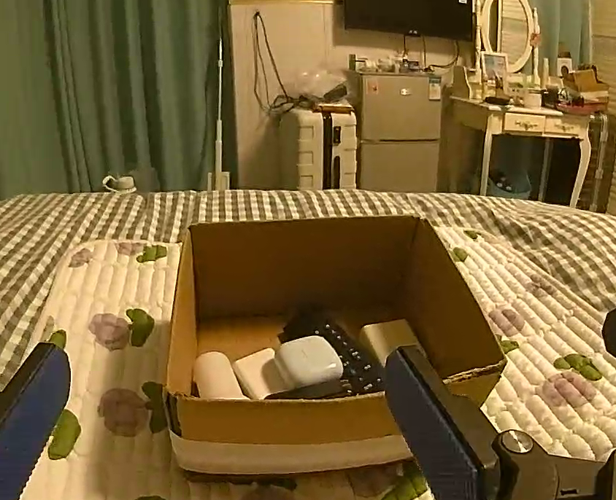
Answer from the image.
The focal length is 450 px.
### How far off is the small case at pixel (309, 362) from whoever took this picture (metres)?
The camera is 0.348 metres from the small case at pixel (309, 362).

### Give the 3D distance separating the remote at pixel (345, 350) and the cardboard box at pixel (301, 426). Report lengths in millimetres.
About 130 millimetres.

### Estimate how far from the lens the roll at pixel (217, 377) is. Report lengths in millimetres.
About 341 millimetres.

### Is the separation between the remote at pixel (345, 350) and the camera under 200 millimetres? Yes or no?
No

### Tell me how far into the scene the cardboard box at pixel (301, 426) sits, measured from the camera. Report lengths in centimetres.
It's roughly 25.6 centimetres from the lens.

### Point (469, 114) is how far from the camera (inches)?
Maybe 81.2 inches.

